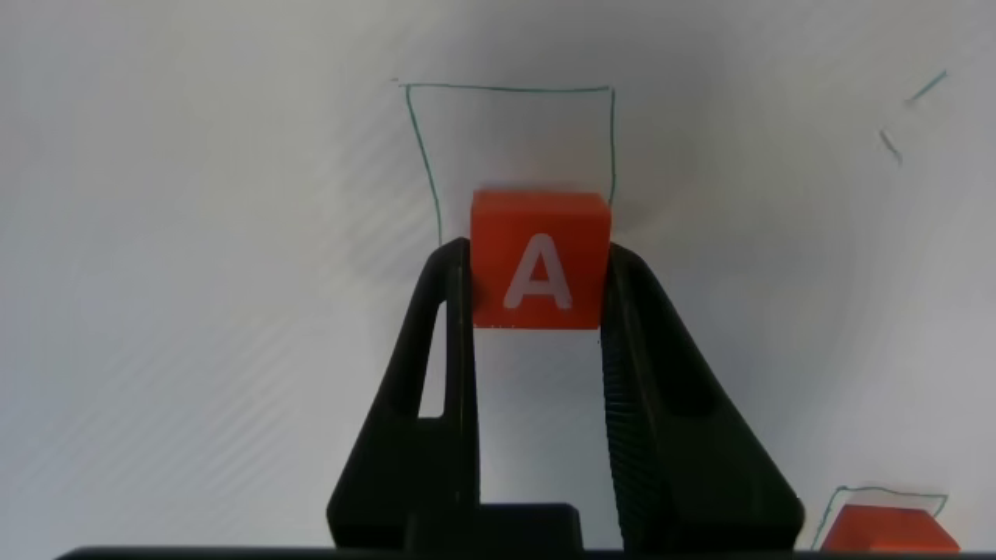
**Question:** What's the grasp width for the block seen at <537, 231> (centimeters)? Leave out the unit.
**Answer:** 2.9

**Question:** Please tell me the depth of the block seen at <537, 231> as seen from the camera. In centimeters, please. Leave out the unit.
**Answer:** 10.6

